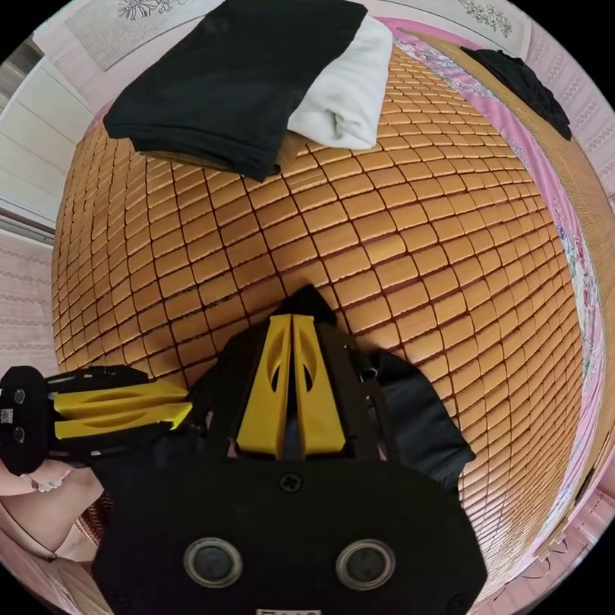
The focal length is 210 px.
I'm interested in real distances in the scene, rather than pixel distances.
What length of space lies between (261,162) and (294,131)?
46mm

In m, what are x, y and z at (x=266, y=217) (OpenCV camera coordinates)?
(-0.030, -0.068, 0.151)

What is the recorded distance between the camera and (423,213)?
5.82 inches

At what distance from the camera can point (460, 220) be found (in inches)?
5.82

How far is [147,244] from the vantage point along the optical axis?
152 millimetres

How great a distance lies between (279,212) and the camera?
0.494 feet

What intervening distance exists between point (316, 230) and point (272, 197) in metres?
0.045

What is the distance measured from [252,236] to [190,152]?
0.095 meters

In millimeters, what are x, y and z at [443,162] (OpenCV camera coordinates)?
(131, -138, 154)

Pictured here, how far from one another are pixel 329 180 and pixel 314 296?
3.78 inches

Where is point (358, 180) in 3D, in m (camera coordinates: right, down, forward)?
(0.042, -0.102, 0.152)

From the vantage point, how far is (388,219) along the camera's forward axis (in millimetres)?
147

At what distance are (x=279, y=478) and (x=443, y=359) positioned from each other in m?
0.142

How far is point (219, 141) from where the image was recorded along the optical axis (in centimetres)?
12.2

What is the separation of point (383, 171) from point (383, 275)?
0.300 feet

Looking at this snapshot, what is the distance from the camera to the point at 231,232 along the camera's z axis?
0.150 m

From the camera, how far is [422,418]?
0.436 feet

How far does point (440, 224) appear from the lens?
14.6 cm
